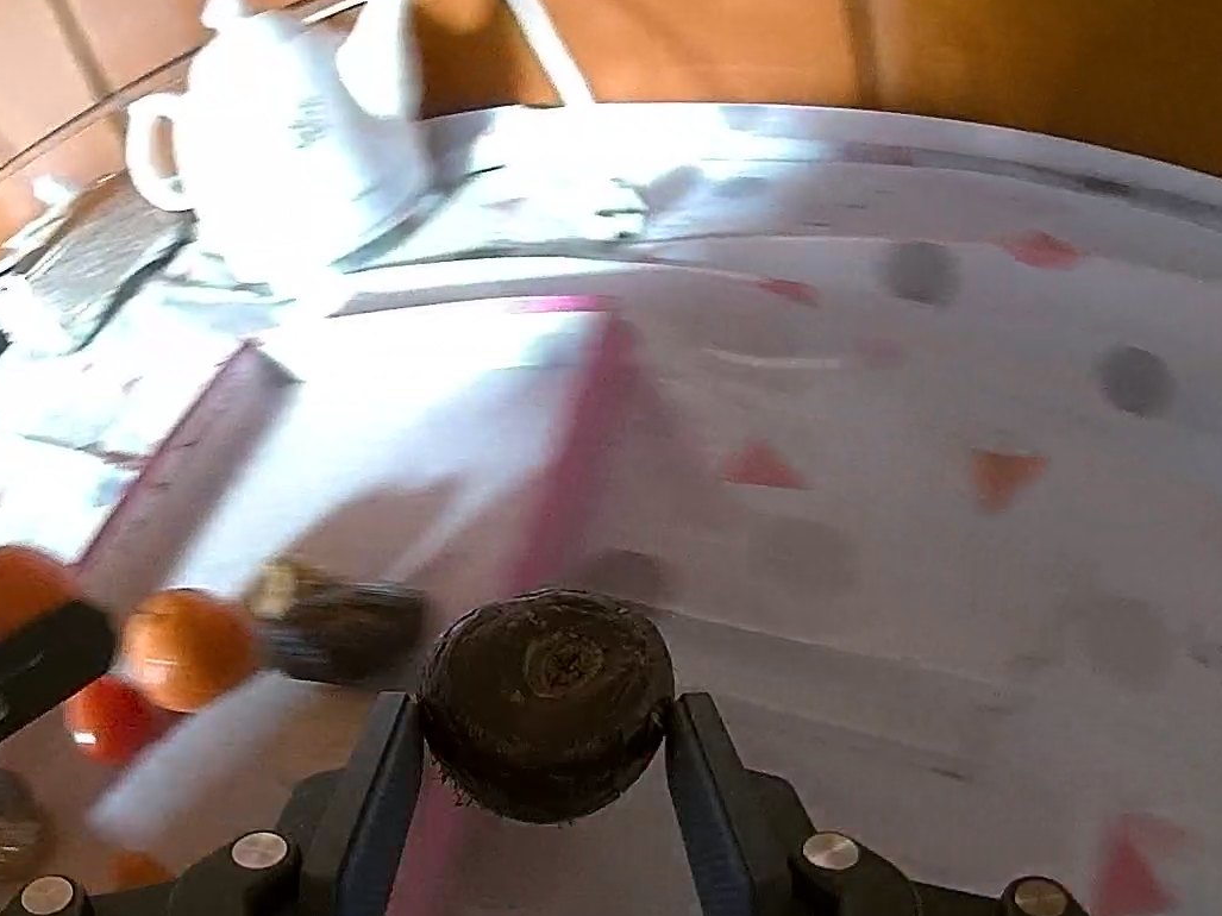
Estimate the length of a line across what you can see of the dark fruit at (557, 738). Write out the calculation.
Physical size ≈ 4.0 cm
Edge pixels: (521, 596), (578, 818)
Apparent size = √((578 - 521)² + (818 - 596)²) = 229 px
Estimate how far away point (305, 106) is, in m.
0.355
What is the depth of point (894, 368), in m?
0.250
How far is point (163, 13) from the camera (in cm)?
50.3
